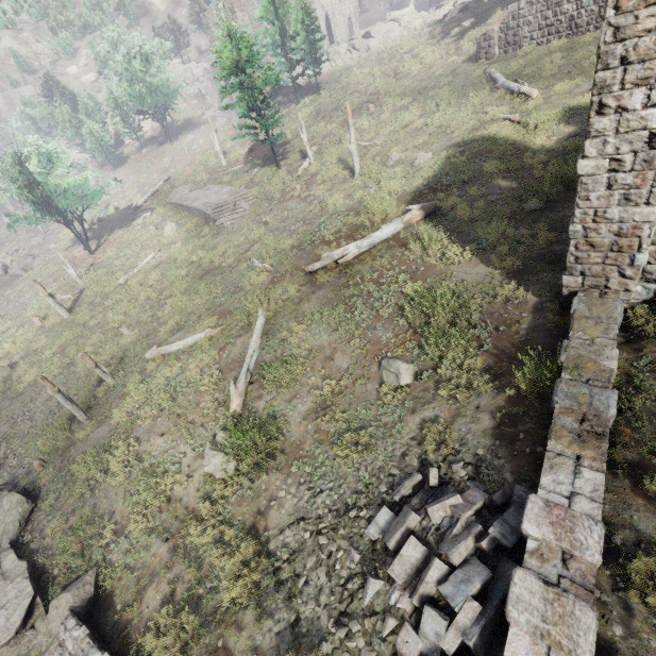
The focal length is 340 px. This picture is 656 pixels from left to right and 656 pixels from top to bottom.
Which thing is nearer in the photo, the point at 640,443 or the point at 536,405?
the point at 640,443

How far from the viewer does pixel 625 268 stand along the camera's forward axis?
283 inches

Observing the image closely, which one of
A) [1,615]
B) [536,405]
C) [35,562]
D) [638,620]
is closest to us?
[638,620]

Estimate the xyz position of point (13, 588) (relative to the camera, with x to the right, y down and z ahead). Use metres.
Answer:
(-8.02, 6.63, 8.59)

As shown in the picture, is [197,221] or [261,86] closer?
[261,86]

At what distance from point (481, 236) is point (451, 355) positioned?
16.3ft

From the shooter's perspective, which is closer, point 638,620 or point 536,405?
point 638,620

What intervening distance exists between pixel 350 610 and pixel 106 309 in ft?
74.5

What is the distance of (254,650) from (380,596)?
7.99ft

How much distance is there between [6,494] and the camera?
10563 mm

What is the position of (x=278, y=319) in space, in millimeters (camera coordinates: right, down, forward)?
(-1875, -318, 12688)

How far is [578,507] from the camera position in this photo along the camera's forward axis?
4.86 meters

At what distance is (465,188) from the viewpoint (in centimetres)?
1340

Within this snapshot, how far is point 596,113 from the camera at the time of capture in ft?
19.0

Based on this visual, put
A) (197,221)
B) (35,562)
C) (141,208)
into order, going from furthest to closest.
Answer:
1. (141,208)
2. (197,221)
3. (35,562)

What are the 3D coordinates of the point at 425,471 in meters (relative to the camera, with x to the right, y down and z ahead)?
(1.99, 2.93, 6.95)

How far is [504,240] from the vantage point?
10991 mm

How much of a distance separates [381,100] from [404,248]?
848 inches

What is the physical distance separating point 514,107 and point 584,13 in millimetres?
8226

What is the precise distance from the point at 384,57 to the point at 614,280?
38.2 metres

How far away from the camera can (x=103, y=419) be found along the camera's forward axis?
503 inches

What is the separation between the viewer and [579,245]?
735cm

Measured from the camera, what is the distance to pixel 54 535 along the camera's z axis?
975cm
